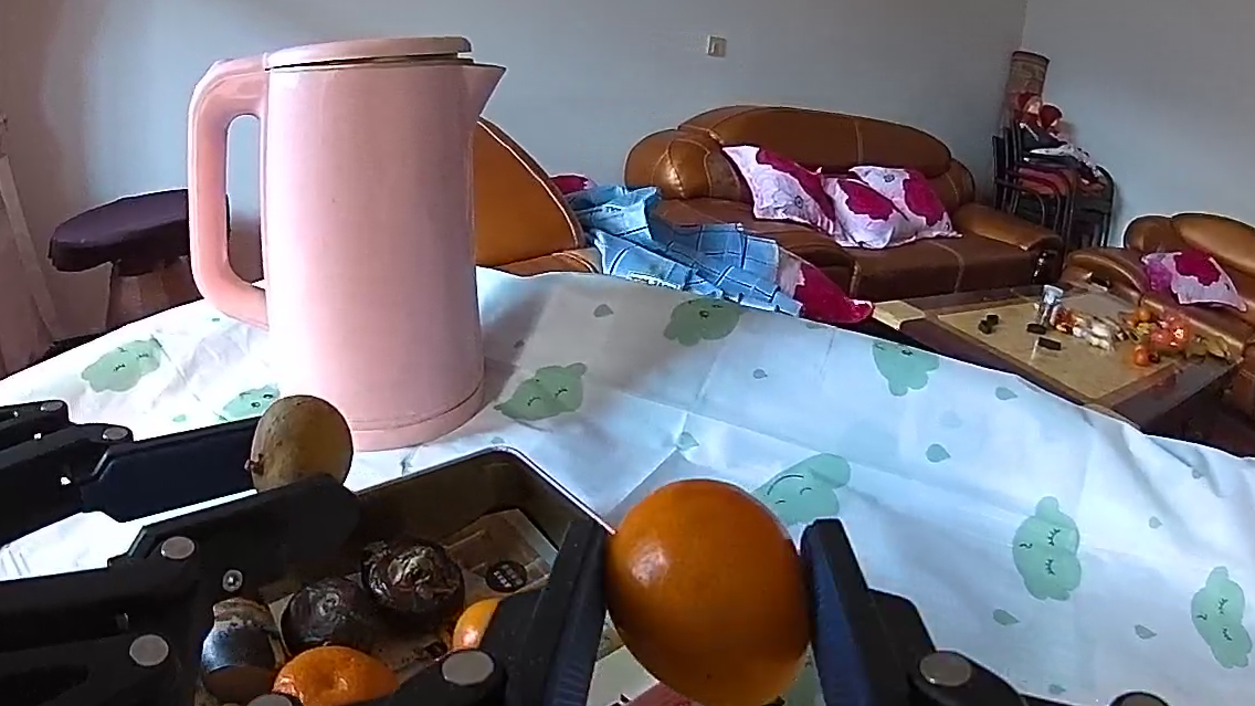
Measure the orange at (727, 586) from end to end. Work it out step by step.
True size ≈ 3.2 cm
Opposite edges: (627, 644), (794, 549)
Size in the image = √((794 − 627)² + (644 − 549)²) = 192 px
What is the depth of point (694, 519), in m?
0.108
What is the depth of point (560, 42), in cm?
240.2
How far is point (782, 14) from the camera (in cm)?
290.1
